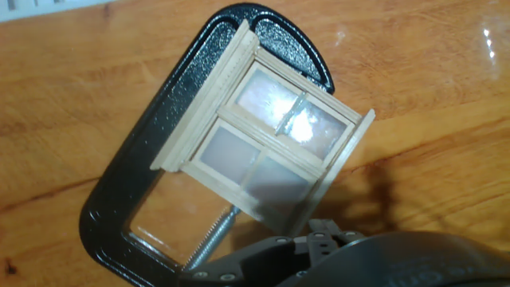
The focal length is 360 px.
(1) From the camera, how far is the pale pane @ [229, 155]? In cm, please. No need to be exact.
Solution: 35
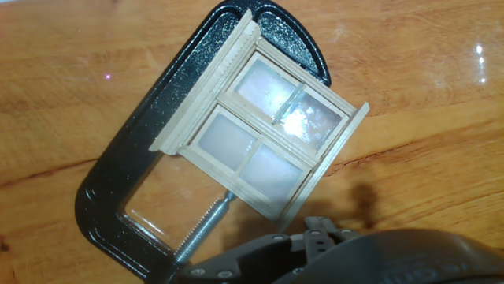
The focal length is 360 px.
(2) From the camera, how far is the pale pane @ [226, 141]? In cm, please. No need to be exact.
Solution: 35
